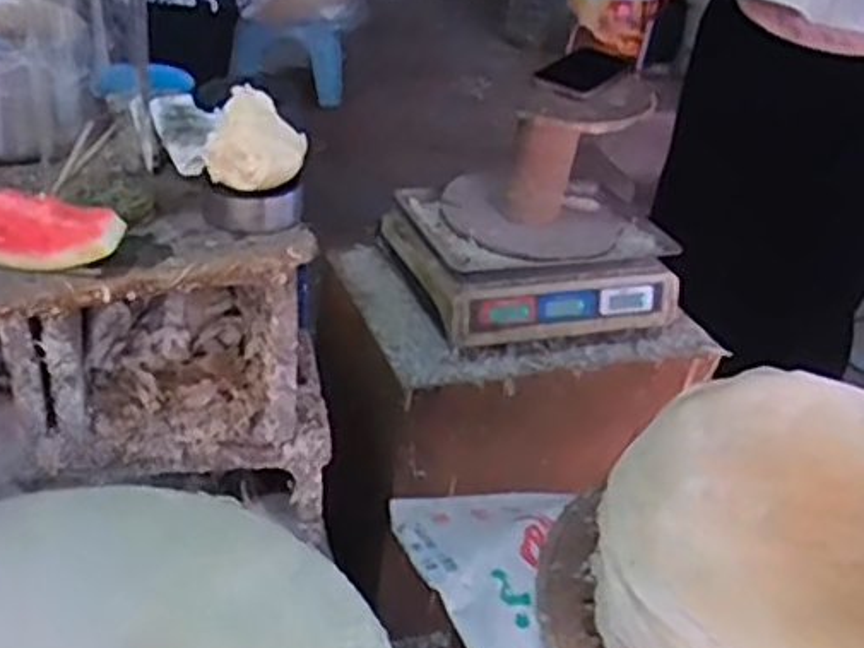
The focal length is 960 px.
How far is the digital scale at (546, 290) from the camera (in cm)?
131.2
